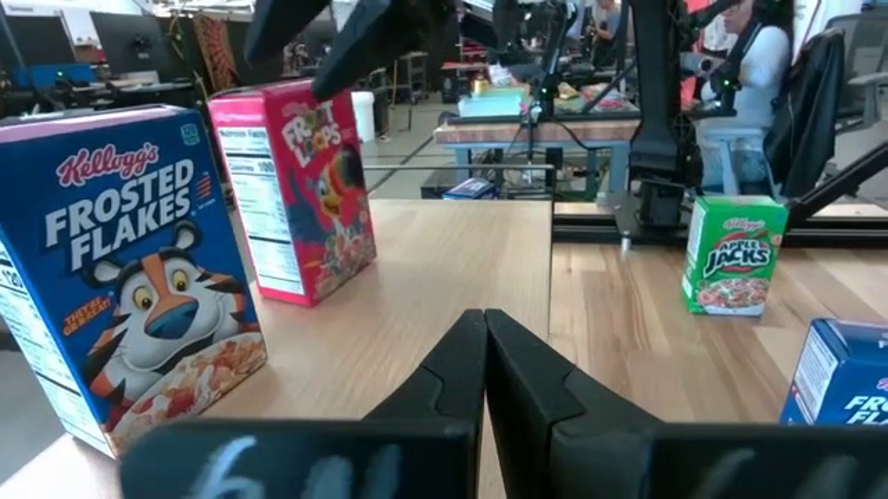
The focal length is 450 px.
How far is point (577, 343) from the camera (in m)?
0.46
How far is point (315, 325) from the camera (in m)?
0.25
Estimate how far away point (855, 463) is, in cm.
3.6
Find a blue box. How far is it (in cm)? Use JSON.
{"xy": [840, 380], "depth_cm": 24.1}
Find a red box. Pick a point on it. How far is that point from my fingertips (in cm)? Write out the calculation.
Where the fingertips would meet: pixel (488, 331), depth ≈ 11.0 cm
Red box: pixel (285, 133), depth ≈ 24.0 cm
Forward = object depth - fingertip depth = 24.0 - 11.0 = 13.0 cm
Right of the fingertips ≈ -9.7 cm
Down from the fingertips ≈ -8.3 cm
Straight-line distance = √(forward² + right² + down²) = √(13.0² + (-9.7)² + (-8.3)²) = 18.2 cm
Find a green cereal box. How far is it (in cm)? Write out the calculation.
Position in the image: (738, 222)
Opposite edges: (725, 314), (742, 197)
Size in the image = √((742 - 725)² + (314 - 197)²) = 118 px
True size ≈ 12.7 cm
Depth = focal length × true size / size in the image = 450 × 12.7 / 118 = 48.4 cm
